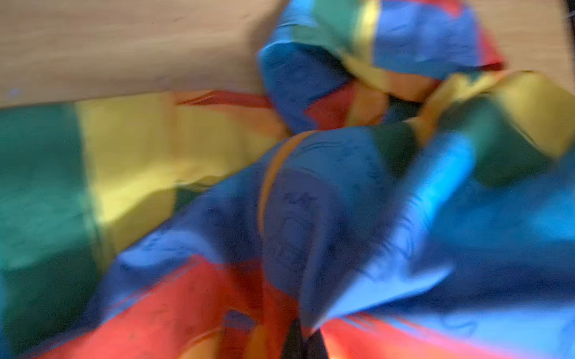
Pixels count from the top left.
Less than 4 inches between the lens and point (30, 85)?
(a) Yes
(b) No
(b) No

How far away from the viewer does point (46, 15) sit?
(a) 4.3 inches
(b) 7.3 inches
(b) 7.3 inches

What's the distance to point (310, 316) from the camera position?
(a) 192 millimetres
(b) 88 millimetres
(b) 88 millimetres

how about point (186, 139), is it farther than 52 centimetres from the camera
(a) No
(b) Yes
(a) No

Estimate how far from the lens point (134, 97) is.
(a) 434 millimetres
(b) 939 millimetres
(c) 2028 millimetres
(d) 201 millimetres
(d) 201 millimetres

